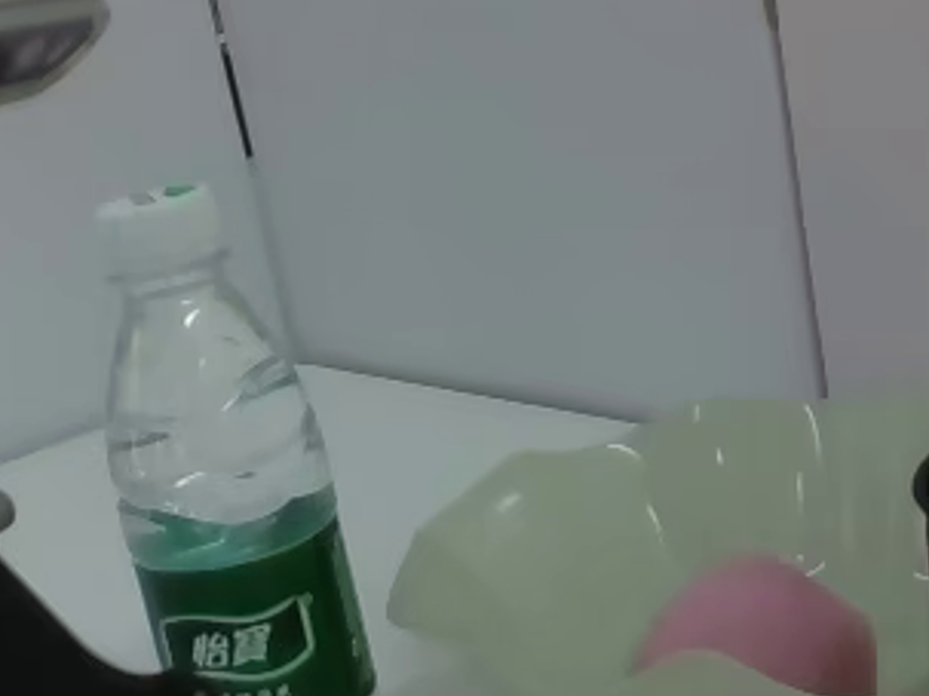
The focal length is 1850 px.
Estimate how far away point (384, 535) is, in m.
0.74
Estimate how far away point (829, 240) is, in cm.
67.4
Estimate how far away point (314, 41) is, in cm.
91.3
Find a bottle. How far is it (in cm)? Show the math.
Location: (219, 458)
Endpoints: (123, 530), (330, 483)
Apparent size = √((330 - 123)² + (530 - 483)²) = 212 px
True size ≈ 5.7 cm
Depth = focal length · true size / apparent size = 1850 · 5.7 / 212 = 49.7 cm
